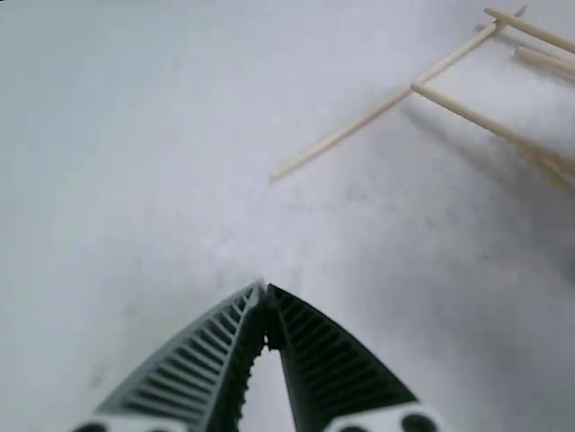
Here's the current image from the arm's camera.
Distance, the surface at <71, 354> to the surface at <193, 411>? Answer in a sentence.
That's roughly 18.3 cm.
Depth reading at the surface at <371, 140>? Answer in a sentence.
That's 23.9 cm.
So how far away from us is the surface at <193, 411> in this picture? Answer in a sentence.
The depth is 8.1 cm.
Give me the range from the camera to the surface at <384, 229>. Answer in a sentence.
The depth is 21.2 cm.
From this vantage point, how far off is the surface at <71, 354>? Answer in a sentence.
Its depth is about 22.7 cm.
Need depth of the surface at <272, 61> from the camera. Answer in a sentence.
It's roughly 29.2 cm from the lens.
